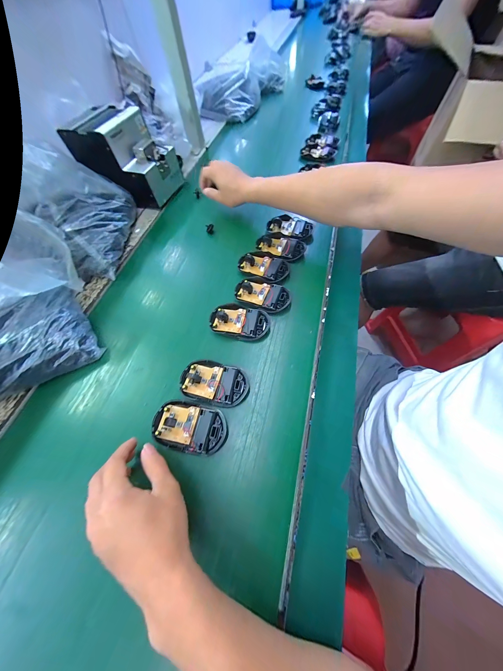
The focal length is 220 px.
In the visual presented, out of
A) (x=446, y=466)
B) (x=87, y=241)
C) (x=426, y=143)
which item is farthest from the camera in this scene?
(x=426, y=143)

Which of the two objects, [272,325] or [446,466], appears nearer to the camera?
[446,466]

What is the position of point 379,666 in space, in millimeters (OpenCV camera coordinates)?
(203, 524, 346)

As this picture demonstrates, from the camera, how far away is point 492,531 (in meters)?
0.179

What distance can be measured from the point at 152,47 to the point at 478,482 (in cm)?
131.0

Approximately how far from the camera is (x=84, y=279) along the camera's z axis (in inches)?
16.86

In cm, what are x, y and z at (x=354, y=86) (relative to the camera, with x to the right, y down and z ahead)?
(38.0, -92.2, 80.9)

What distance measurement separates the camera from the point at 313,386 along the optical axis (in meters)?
0.308

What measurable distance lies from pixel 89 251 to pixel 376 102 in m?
1.652

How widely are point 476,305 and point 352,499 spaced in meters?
0.638

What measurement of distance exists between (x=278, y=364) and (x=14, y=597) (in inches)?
14.78

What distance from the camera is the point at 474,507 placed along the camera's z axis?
0.636 ft

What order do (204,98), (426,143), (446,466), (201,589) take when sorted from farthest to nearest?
(426,143), (204,98), (446,466), (201,589)

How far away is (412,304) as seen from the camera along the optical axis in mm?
692

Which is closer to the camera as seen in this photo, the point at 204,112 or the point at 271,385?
the point at 271,385

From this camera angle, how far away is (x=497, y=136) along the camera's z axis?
0.595m

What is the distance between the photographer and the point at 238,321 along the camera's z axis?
13.59 inches

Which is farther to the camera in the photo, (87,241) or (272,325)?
(87,241)

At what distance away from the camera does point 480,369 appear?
235 millimetres

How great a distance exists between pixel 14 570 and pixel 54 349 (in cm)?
25.1

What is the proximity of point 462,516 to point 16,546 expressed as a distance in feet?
1.560

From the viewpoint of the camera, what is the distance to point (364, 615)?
1.257 feet

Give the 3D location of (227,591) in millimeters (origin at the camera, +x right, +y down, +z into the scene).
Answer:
(-23, 243, 207)
